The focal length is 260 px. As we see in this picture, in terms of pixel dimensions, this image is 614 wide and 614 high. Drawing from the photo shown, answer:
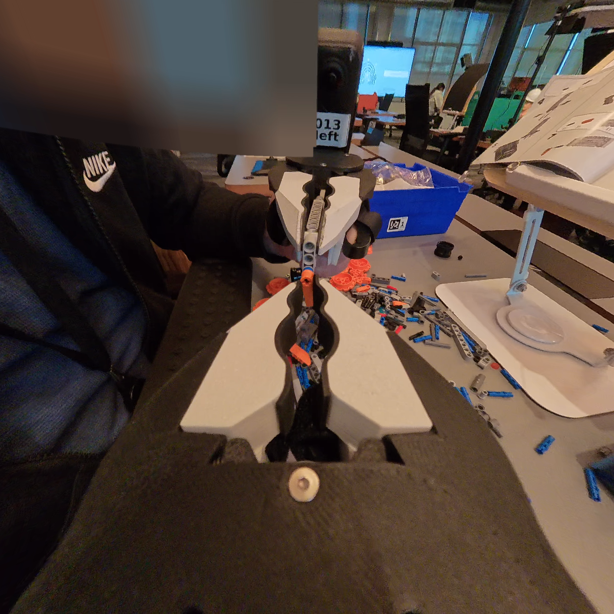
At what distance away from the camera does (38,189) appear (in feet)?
0.63

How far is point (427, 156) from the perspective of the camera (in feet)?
8.21

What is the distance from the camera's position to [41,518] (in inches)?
6.39

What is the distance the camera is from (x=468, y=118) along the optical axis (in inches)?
96.93

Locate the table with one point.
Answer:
[548, 465]

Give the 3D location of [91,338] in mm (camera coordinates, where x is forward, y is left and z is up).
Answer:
(214, 179, -26)

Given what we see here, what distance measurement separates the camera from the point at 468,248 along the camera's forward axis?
1.708 feet

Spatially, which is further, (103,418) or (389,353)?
(103,418)

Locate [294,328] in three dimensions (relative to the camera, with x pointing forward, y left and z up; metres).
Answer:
(0.107, 0.005, -0.009)

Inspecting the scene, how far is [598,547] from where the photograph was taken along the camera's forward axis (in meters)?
0.18

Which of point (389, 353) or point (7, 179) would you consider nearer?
point (389, 353)

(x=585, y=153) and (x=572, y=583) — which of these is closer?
(x=572, y=583)

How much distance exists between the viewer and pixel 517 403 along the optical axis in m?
0.26

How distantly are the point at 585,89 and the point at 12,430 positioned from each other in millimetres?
607

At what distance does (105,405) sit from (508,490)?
0.935 feet

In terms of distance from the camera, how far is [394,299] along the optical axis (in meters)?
0.38

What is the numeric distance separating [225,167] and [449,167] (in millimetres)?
2099

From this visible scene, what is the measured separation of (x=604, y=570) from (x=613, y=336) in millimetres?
296

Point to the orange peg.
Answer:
(307, 289)
